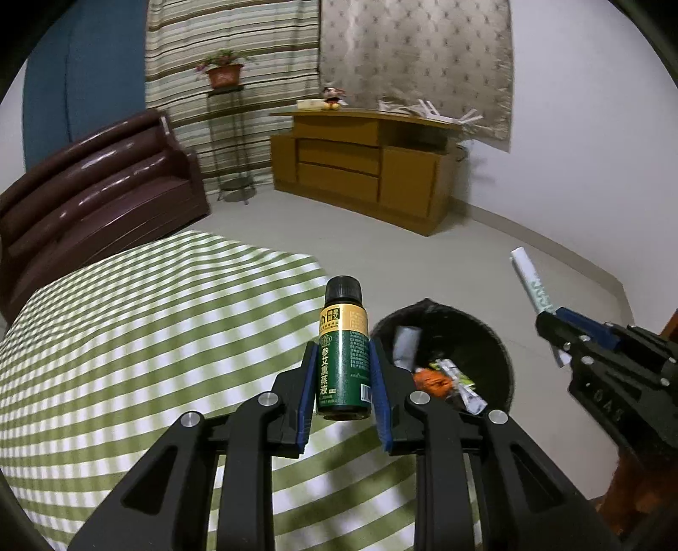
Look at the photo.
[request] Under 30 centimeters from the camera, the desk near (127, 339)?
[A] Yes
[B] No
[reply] A
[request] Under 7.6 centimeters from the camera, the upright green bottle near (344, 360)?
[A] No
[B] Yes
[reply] A
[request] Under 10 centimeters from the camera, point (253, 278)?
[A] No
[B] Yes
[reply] A
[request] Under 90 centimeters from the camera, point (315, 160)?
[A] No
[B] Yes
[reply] A
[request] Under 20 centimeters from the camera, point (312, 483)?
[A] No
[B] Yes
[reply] B
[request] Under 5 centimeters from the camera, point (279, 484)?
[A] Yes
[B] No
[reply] B
